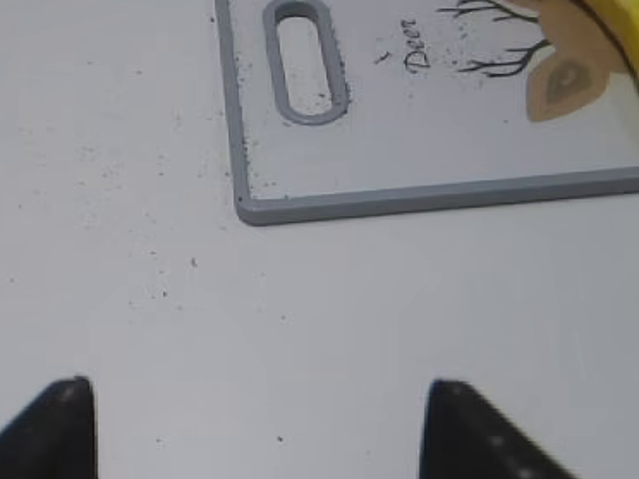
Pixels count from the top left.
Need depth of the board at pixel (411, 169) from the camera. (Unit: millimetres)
Somewhere near 433mm.
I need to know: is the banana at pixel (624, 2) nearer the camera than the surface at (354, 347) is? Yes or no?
No
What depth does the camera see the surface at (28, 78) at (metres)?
Its depth is about 0.485m.
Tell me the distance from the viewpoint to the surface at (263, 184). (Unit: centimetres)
Close to 42.7cm.
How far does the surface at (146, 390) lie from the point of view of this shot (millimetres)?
It's 362mm away.
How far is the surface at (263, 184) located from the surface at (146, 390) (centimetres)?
About 12.3cm, straight-line.
